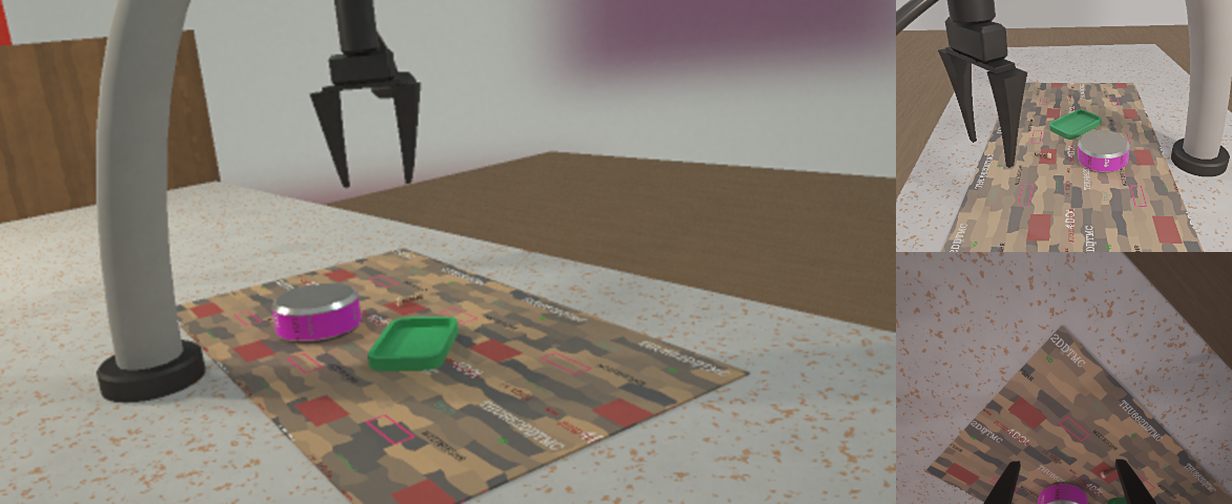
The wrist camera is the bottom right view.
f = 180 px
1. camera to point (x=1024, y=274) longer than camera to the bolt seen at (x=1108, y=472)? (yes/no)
No
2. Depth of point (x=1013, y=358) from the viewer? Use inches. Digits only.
8.2
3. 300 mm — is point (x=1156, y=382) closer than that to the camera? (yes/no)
Yes
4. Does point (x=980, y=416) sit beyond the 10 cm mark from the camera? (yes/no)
Yes
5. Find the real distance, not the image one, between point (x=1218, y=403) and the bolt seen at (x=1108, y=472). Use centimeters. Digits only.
18.3
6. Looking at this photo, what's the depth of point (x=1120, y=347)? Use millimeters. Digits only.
204
